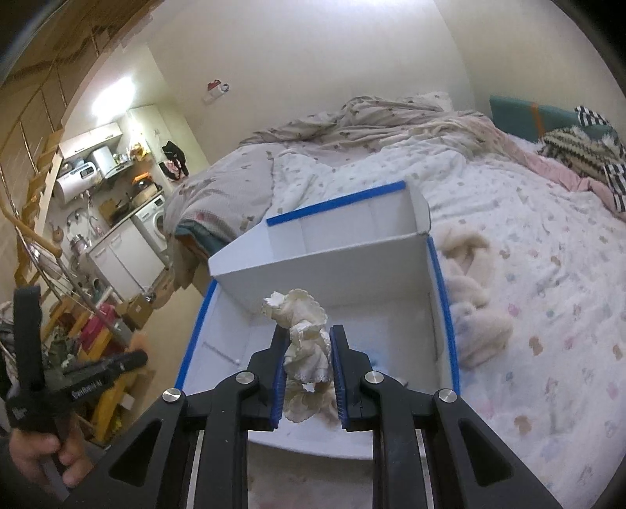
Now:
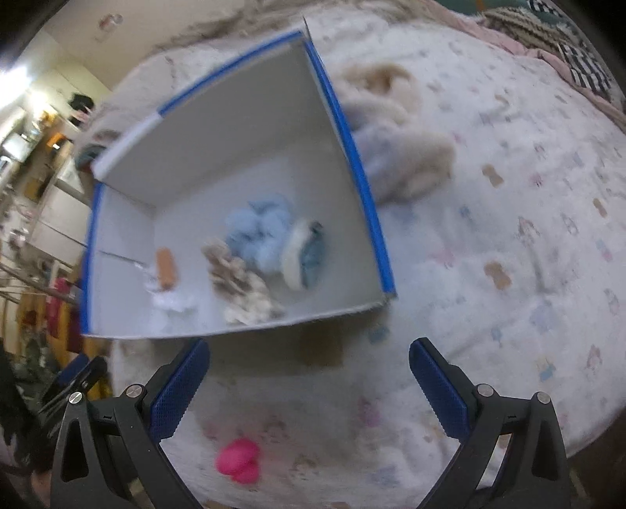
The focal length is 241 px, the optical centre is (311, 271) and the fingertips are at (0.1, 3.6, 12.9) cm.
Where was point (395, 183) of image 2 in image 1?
[465, 356]
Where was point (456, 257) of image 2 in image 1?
[495, 411]
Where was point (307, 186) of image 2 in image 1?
[400, 347]
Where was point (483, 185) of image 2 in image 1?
[527, 355]
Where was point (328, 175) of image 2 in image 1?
[417, 342]
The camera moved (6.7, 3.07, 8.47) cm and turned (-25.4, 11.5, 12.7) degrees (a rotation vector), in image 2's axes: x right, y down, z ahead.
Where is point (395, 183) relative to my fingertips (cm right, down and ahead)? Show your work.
Match in image 1: (465, 356)
Lens distortion: too large to triangulate
Depth ≈ 21.3 cm
Right of the camera ≈ 8.2 cm
Down from the camera ≈ -8.5 cm
Offset = (right, down, depth) − fingertips = (8.2, -8.5, 21.3) − (0.1, 3.6, 12.9) = (8.1, -12.1, 8.4) cm
If I closed now, would that point be between the fingertips? no
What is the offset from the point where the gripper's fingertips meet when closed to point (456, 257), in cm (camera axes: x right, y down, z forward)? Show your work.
Match in image 1: (495, 411)
Lens distortion: too large to triangulate
Depth ≈ 19.4 cm
Right of the camera ≈ 13.4 cm
Down from the camera ≈ -1.3 cm
Offset = (right, down, depth) − fingertips = (13.4, -1.3, 19.4) − (0.1, 3.6, 12.9) = (13.3, -4.9, 6.5) cm
If I closed now, would that point be between the fingertips? no
